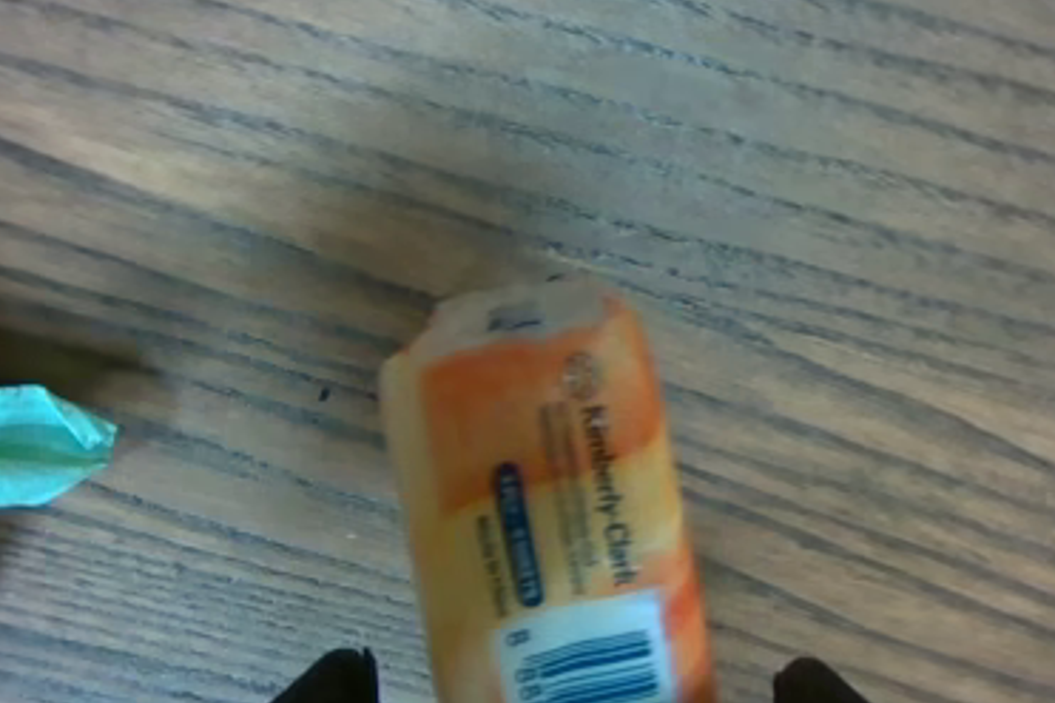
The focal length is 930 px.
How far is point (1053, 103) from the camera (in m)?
0.14
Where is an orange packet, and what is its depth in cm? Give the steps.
Position in the image: (564, 607)
Edges: (426, 618), (691, 568)
Size in the image = √((691 − 426)² + (618 − 568)²) = 270 px
Actual size ≈ 2.5 cm
Distance = focal length × actual size / size in the image = 930 × 2.5 / 270 = 8.6 cm
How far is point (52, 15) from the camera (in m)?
0.12
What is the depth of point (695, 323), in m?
0.14
